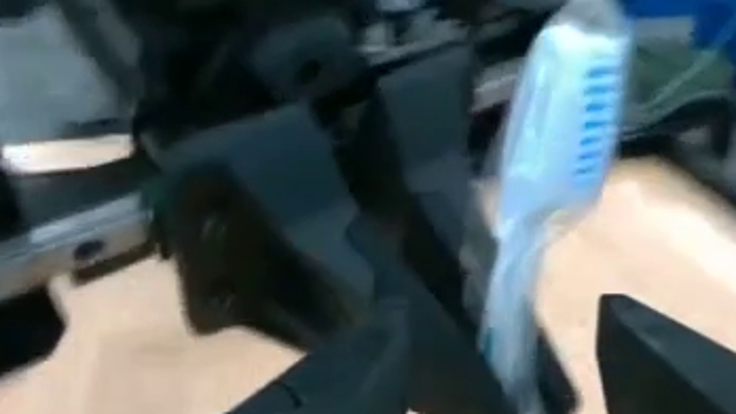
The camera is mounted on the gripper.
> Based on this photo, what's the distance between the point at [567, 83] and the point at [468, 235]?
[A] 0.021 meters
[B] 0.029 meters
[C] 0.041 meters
C
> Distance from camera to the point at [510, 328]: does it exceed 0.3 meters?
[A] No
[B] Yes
A
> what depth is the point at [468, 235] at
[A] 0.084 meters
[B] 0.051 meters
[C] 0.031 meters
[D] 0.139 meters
D
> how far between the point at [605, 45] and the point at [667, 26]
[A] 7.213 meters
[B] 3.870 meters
B
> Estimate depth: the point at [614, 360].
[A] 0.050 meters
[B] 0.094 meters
B
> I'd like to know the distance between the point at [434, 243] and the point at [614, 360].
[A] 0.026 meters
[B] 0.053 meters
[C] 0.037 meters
B
